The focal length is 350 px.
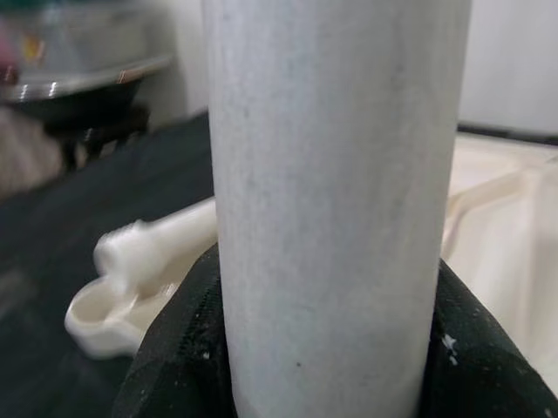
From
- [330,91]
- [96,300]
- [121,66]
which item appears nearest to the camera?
[330,91]

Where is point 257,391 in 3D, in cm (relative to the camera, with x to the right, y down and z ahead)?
(-0.4, 3.1, 5.9)

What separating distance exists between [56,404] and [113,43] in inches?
30.32

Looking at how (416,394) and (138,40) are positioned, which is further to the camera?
(138,40)

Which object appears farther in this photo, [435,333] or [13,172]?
[13,172]

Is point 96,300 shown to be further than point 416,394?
Yes

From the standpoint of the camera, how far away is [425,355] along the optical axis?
0.061m

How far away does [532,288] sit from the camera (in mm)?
286

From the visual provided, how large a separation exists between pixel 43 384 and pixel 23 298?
11.5 cm

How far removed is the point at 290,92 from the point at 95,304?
269 mm

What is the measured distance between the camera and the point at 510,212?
0.381 meters

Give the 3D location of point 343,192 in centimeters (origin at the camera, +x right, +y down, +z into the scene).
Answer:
(1.0, -0.2, 5.4)

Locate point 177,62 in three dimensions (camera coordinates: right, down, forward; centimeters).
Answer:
(-26.4, -37.1, 91.8)

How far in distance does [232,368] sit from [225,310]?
10 mm

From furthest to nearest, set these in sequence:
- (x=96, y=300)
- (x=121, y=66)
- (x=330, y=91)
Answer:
(x=121, y=66) > (x=96, y=300) > (x=330, y=91)

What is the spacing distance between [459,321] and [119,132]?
90.4cm

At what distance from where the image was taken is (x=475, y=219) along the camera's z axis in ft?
1.234

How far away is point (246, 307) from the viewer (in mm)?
56

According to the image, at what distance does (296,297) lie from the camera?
0.053 m

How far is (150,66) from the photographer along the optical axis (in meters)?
0.843

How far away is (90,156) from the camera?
83.9 centimetres

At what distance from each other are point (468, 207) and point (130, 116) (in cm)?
77.4

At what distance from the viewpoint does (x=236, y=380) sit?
6.1 cm
